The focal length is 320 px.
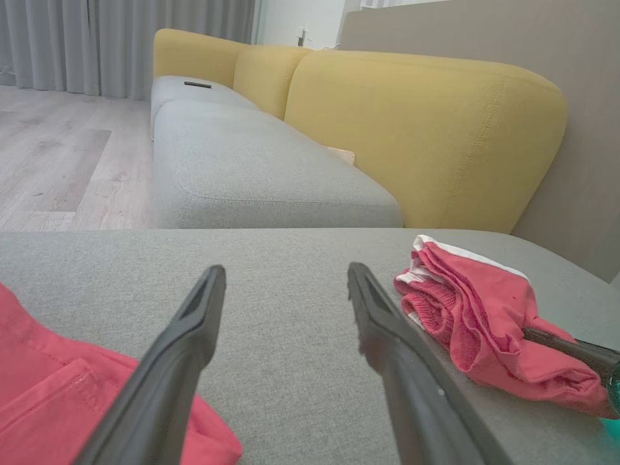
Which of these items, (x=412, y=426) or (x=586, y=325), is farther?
(x=586, y=325)

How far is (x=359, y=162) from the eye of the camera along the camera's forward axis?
3.417 ft

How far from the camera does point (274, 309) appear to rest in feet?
0.90

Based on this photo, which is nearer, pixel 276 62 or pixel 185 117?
pixel 185 117

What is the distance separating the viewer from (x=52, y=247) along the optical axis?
0.30m

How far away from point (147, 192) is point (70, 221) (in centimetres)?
35.9

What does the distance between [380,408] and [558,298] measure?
34.9 centimetres

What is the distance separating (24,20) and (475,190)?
369.9 centimetres

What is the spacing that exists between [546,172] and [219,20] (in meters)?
3.33

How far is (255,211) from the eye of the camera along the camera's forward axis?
2.028 feet

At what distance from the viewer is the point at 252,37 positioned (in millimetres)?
3247

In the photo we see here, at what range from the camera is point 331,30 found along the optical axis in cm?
182.1

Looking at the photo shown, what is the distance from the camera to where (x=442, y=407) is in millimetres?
61

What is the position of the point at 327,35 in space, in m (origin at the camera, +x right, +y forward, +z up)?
(0.096, 1.861, 1.132)

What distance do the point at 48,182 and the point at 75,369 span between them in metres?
1.40

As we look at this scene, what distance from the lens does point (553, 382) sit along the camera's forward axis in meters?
0.23

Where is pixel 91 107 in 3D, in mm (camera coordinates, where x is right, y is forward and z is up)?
(-1769, 2432, 1019)

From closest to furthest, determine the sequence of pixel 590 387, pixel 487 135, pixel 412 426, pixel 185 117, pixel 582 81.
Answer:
pixel 412 426 → pixel 590 387 → pixel 487 135 → pixel 582 81 → pixel 185 117

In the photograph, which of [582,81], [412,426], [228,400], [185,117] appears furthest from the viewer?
[185,117]

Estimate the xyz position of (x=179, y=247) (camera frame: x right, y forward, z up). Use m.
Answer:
(-0.145, 0.342, -0.016)

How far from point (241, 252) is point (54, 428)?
0.791 feet

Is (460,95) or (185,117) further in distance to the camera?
(185,117)

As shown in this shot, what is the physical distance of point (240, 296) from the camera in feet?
0.91
